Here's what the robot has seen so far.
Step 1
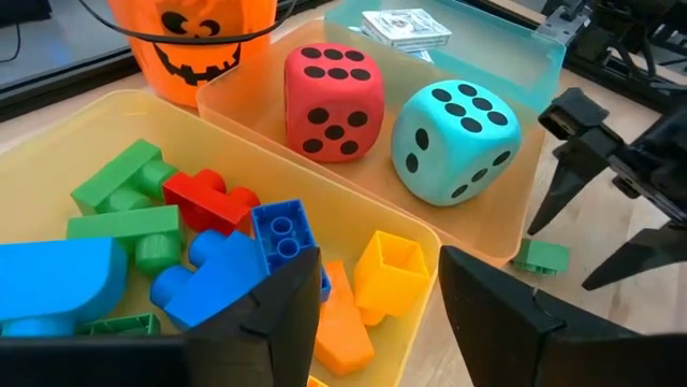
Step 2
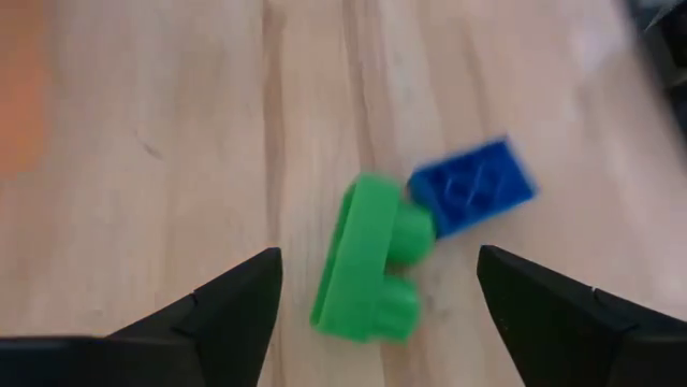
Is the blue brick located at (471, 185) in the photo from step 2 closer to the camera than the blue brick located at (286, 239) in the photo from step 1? yes
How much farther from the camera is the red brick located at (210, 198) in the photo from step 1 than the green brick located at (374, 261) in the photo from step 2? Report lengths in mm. 99 mm
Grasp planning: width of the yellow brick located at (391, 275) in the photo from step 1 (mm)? 46 mm
